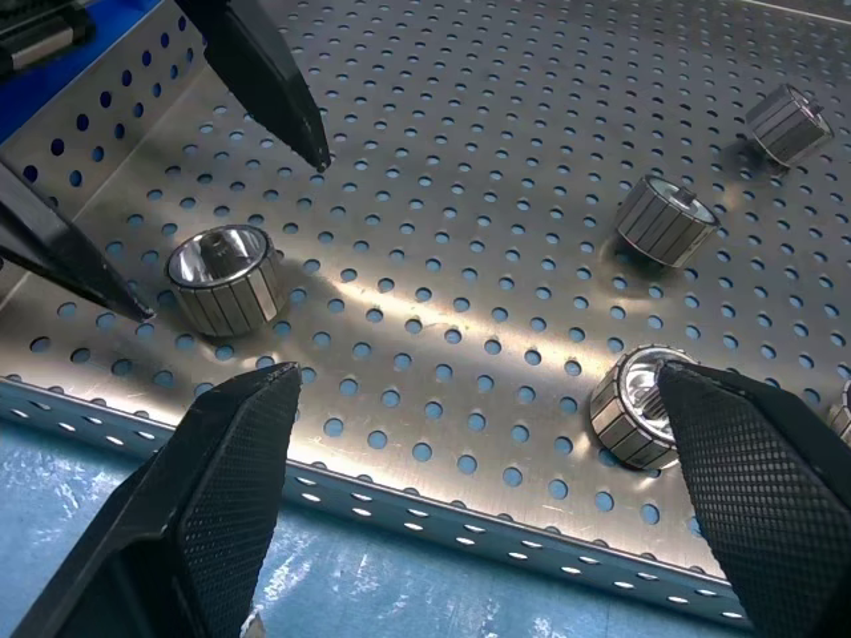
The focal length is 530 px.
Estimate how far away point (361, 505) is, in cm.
15.4
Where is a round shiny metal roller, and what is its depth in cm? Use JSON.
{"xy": [249, 298], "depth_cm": 18.4}
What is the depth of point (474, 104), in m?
0.290
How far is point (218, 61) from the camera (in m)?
0.181
